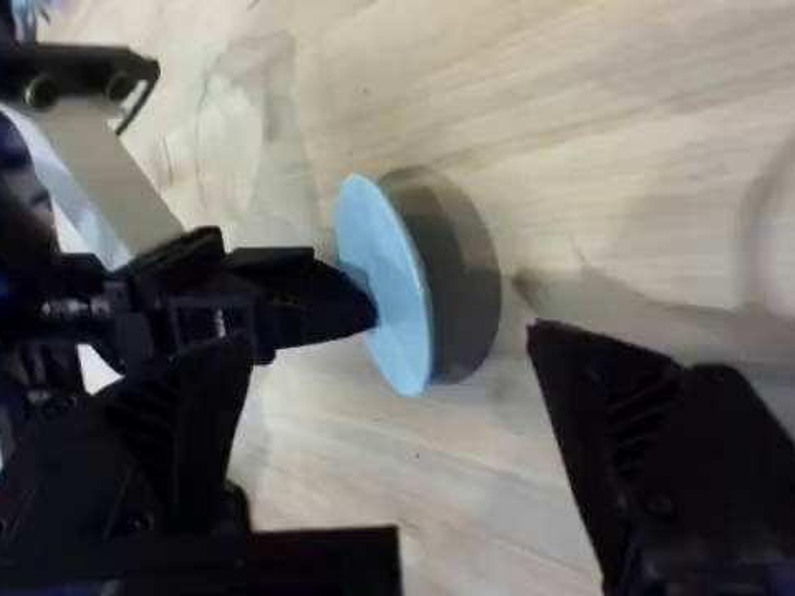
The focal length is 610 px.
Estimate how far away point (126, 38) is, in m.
0.612
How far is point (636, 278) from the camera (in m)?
0.218
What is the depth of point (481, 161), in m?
0.267
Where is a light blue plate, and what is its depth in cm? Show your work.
Pixel: (381, 264)
Edge pixels: (351, 177), (423, 388)
Size in pixels = sqrt((423 - 351)^2 + (388 - 177)^2) = 223 px
True size: about 10.8 cm
Depth = focal length * true size / size in pixels = 610 * 10.8 / 223 = 29.5 cm
